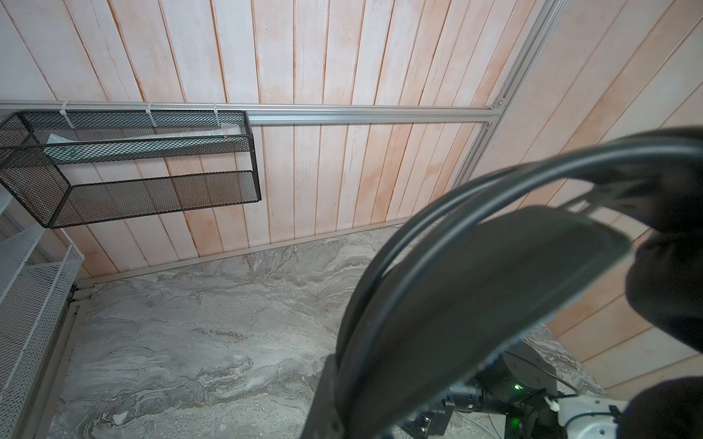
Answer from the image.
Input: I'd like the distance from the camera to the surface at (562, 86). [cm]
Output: 62.8
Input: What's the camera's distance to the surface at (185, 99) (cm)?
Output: 47.5
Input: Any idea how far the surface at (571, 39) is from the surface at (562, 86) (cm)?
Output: 9.6
